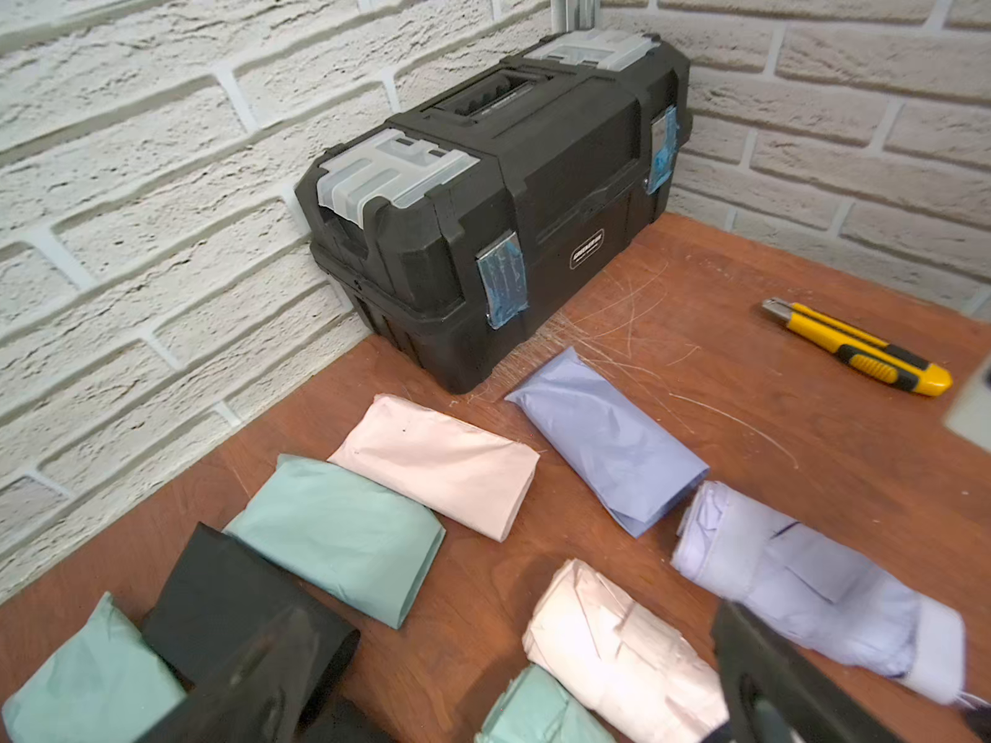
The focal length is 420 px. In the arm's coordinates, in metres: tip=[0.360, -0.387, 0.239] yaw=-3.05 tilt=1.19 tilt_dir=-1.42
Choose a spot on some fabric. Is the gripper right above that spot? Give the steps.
Fabric: at (634, 465)
Going straight down, the gripper lands at: (563, 709)
Error right in the picture ≈ 0.067 m
Error up in the picture ≈ 0.149 m
Picture right, in the arm's axes = (cos(yaw), sin(yaw)) = (cos(-3.05), sin(-3.05)) = (-0.996, -0.091)
Picture up, in the arm's axes = (-sin(yaw), cos(yaw)) = (0.091, -0.996)
Move = error right × picture right + error up × picture up = 0.067 × (-0.996, -0.091) + 0.149 × (0.091, -0.996) = (-0.053, -0.155) m
Target = tip + move = (0.360, -0.387) + (-0.053, -0.155) = (0.307, -0.542) m
Distance to move = √((-0.053)² + (-0.155)²) = 0.164 m
Lined up (within 0.02 m)? 0.164 ≥ 0.02, so no
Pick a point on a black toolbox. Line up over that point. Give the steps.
Black toolbox: at (473, 207)
Going straight down, the gripper lands at: (563, 709)
Error right in the picture ≈ -0.041 m
Error up in the picture ≈ 0.279 m
Picture right, in the arm's axes = (cos(yaw), sin(yaw)) = (cos(-3.05), sin(-3.05)) = (-0.996, -0.091)
Picture up, in the arm's axes = (-sin(yaw), cos(yaw)) = (0.091, -0.996)
Move = error right × picture right + error up × picture up = -0.041 × (-0.996, -0.091) + 0.279 × (0.091, -0.996) = (0.066, -0.274) m
Target = tip + move = (0.360, -0.387) + (0.066, -0.274) = (0.426, -0.661) m
Distance to move = √(0.066² + (-0.274)²) = 0.282 m
Already lined up (within 0.02 m)? 0.282 ≥ 0.02, so no
